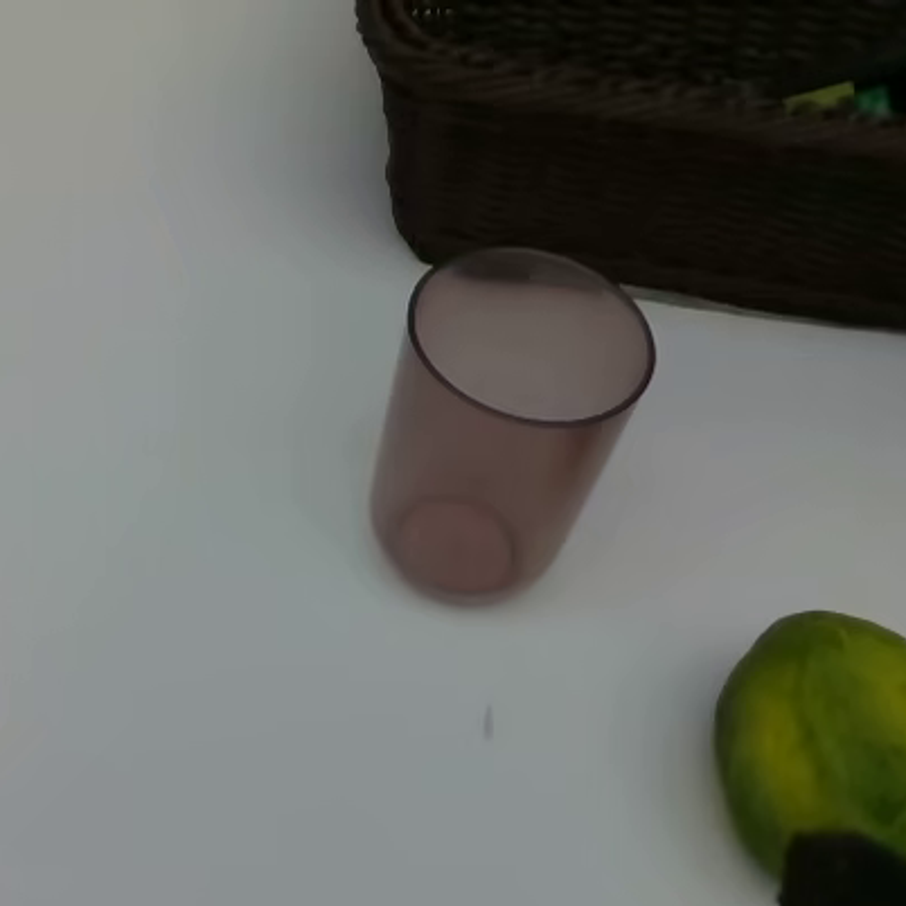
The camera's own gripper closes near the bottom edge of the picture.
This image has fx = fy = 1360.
The gripper tips — how far from the cup at (503, 418)?
Approximately 9.5 inches.
